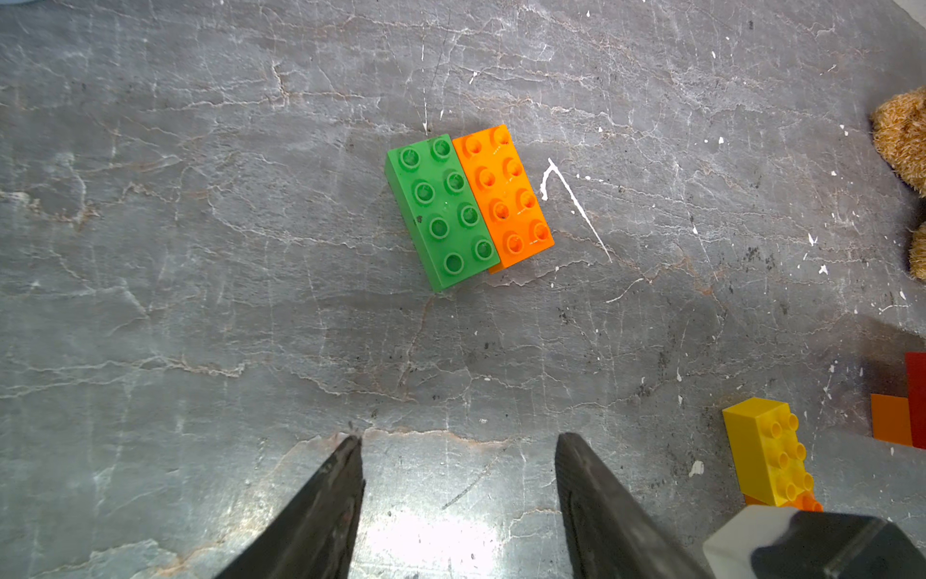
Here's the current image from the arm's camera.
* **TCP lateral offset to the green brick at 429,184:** left by 1.5 cm
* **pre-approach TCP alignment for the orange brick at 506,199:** right by 2.2 cm; up by 4.7 cm
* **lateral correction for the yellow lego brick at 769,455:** right
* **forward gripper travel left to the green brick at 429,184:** 8.4 cm
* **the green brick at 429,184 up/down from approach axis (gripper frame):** up by 5.7 cm
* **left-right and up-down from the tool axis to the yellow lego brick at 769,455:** right by 17.8 cm; down by 8.4 cm
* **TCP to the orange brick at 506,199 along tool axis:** 9.7 cm
